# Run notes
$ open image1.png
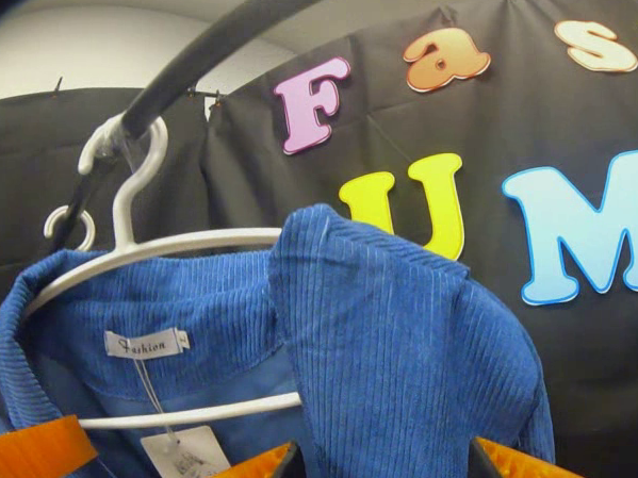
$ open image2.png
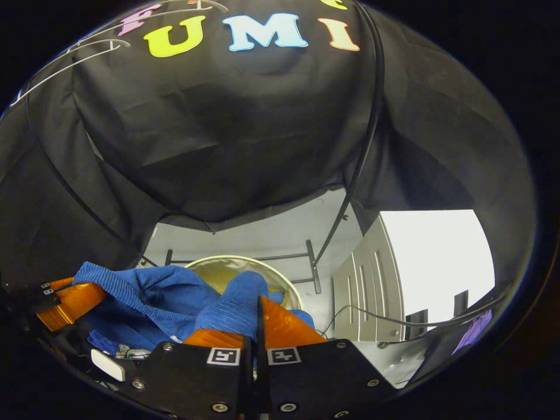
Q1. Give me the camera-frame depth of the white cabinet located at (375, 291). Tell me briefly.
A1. 0.391 m, roughly.

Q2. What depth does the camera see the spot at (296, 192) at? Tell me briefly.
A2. Close to 1.196 m.

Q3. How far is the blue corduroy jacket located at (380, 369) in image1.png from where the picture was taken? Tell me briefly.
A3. Depth: 0.122 m.

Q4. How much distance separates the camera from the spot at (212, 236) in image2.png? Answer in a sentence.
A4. It's about 1.000 m away.

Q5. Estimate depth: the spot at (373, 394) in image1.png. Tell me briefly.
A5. About 0.120 m from the camera.

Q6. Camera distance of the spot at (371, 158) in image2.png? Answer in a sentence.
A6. The spot at (371, 158) in image2.png sits about 1.075 m away.

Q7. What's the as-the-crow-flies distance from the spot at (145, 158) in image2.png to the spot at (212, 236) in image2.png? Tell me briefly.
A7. approx 0.631 m

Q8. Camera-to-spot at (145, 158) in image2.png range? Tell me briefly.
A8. Close to 0.762 m.

